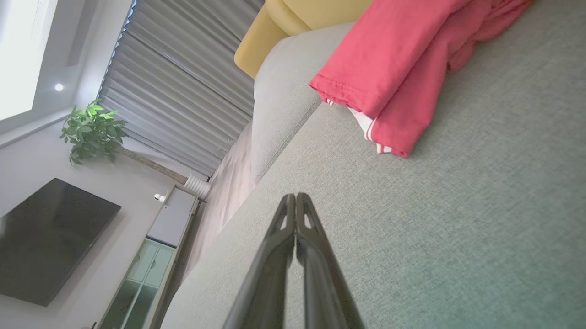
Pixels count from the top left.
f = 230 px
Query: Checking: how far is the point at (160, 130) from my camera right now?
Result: ~3704 mm.
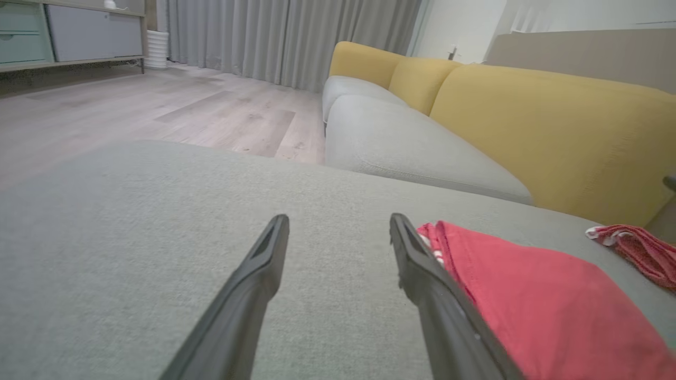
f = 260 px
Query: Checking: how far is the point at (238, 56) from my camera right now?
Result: ~3283 mm.
